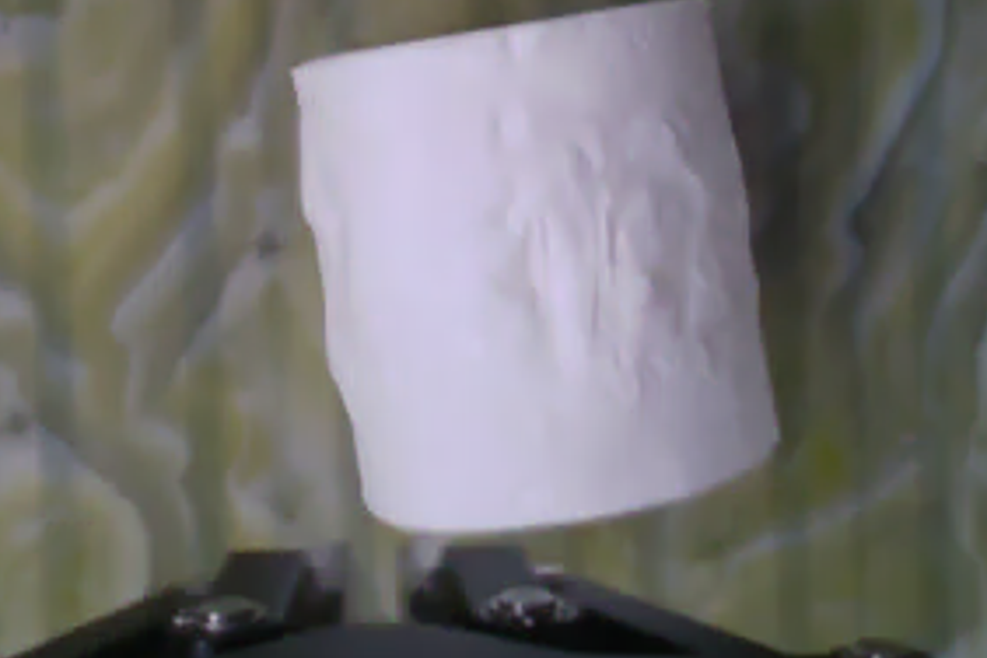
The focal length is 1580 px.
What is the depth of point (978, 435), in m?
0.44
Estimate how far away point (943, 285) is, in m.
0.44
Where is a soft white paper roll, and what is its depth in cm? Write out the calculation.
Position in the image: (523, 183)
Edge pixels: (495, 29), (577, 519)
Size in pixels = sqrt((577 - 495)**2 + (519 - 29)**2) = 497 px
True size ~ 10.7 cm
Distance from the camera = focal length * true size / size in pixels = 1580 * 10.7 / 497 = 34.0 cm
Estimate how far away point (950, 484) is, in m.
0.44
